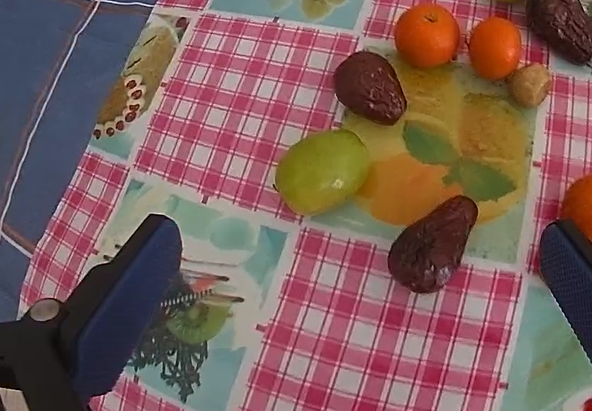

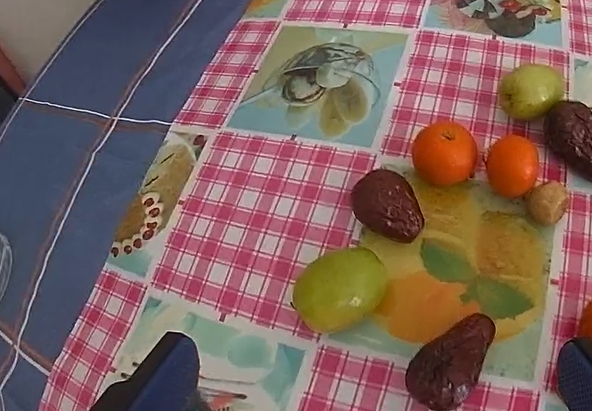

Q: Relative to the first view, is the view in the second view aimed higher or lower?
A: higher
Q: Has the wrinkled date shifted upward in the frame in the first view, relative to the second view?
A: yes
